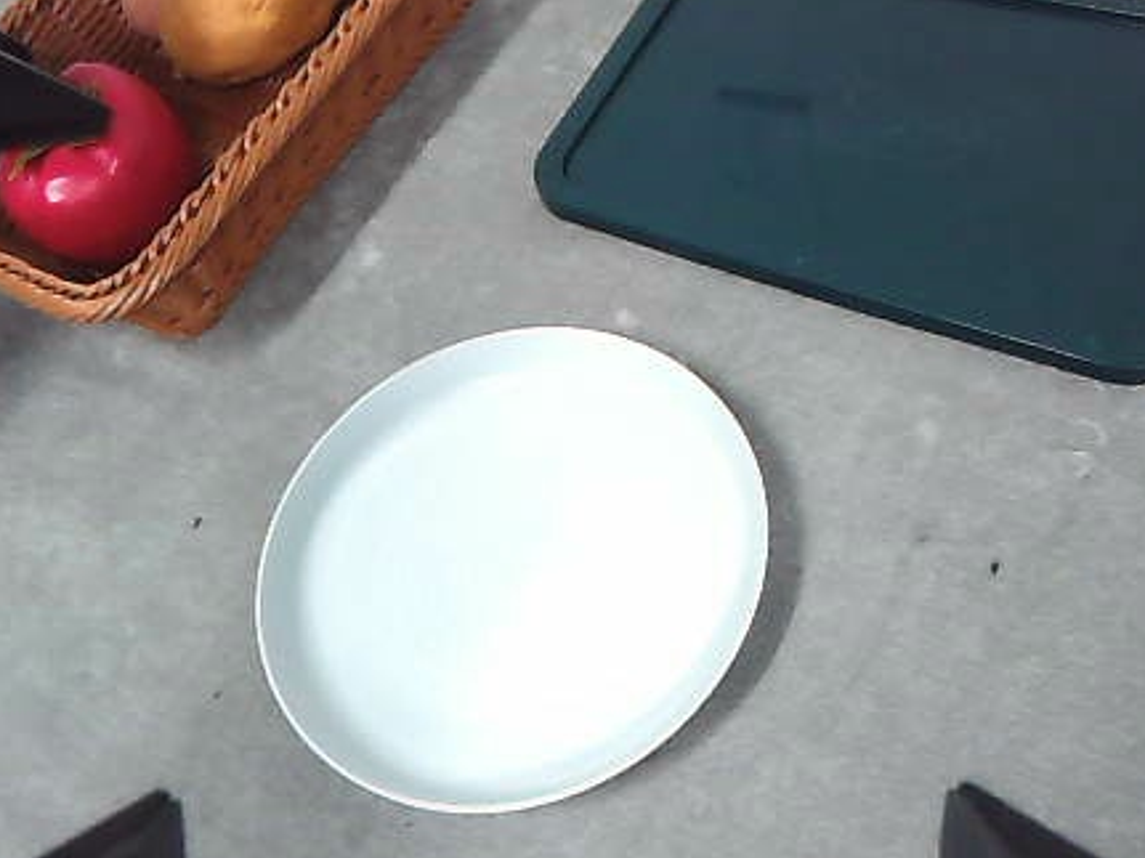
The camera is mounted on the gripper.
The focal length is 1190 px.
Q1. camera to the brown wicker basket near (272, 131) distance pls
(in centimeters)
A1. Roughly 48.1 centimeters.

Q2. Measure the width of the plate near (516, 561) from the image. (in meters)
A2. My estimate is 0.185 meters.

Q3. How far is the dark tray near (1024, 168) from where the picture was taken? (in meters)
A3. It's roughly 0.445 meters from the lens.

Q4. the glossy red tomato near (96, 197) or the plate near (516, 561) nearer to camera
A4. It's the plate.

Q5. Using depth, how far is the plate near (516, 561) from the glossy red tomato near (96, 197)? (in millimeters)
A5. I get 244 millimeters.

